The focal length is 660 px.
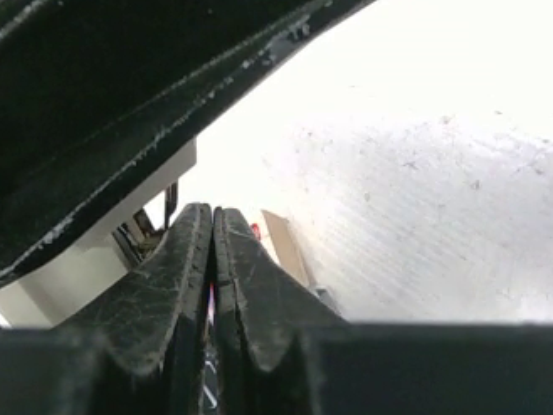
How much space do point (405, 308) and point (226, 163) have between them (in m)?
0.10

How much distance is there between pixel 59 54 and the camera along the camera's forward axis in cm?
7.6

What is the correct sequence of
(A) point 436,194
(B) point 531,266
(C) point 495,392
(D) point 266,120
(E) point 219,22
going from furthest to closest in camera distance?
(D) point 266,120 > (A) point 436,194 > (B) point 531,266 > (E) point 219,22 > (C) point 495,392

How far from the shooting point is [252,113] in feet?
0.93

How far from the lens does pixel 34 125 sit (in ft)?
0.27

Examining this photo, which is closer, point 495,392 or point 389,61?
point 495,392

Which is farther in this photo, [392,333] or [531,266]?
[531,266]

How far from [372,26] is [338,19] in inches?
7.16

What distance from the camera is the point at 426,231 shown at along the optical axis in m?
0.23

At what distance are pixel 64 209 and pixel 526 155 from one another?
0.560 ft

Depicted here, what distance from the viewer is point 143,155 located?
0.08 m

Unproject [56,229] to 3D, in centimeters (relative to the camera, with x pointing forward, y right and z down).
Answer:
(8.1, -2.7, 0.3)

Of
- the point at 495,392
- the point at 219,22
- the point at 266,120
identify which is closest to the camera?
the point at 495,392

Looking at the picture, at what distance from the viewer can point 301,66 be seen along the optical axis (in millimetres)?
271

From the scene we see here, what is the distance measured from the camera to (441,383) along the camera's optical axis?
3.4 cm

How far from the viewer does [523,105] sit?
0.710 ft

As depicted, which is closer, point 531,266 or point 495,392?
point 495,392

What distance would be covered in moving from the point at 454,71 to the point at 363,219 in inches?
2.42

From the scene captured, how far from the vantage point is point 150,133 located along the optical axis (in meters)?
0.08

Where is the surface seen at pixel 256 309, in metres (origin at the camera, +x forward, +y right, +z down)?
(0.088, -0.003, 0.013)

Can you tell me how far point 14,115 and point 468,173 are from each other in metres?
0.17

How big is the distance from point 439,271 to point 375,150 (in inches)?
1.94

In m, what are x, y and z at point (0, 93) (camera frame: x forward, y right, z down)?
(0.078, -0.034, -0.014)
